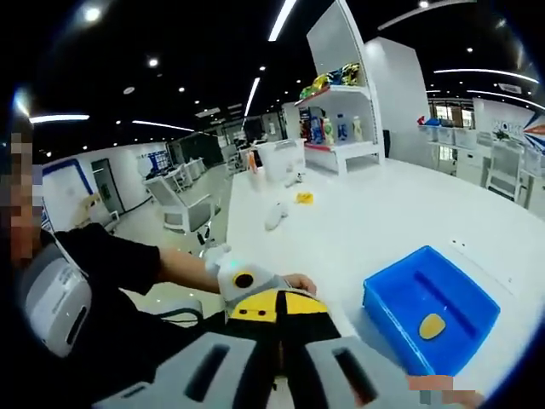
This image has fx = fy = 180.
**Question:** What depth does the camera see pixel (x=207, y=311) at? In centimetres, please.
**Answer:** 111.6 cm

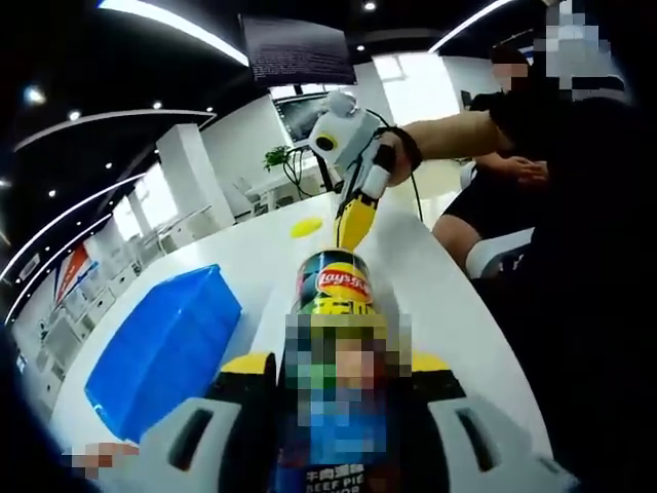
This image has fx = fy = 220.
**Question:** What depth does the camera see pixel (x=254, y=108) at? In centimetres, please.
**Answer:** 379.5 cm

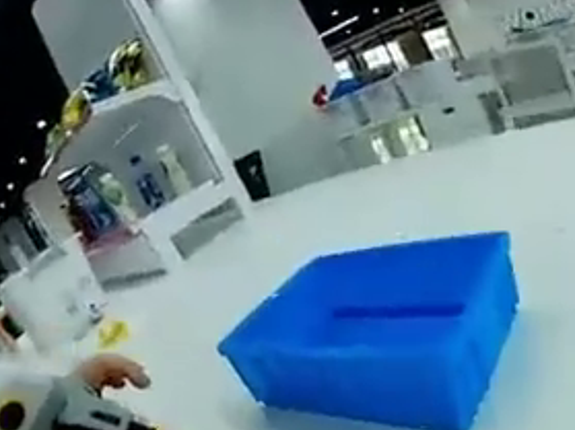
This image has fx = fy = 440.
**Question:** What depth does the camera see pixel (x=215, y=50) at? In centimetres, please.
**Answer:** 301.2 cm

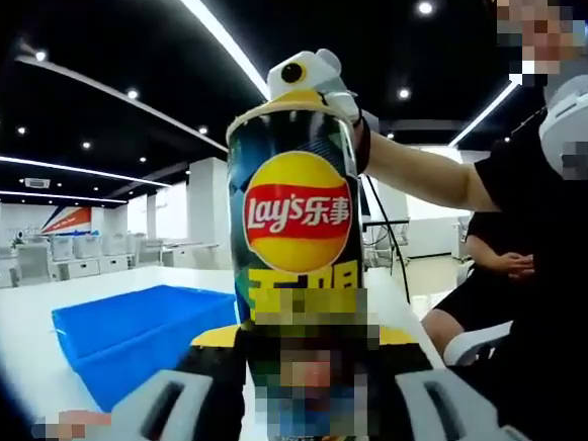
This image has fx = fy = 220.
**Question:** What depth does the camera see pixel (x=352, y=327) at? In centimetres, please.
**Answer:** 8.2 cm

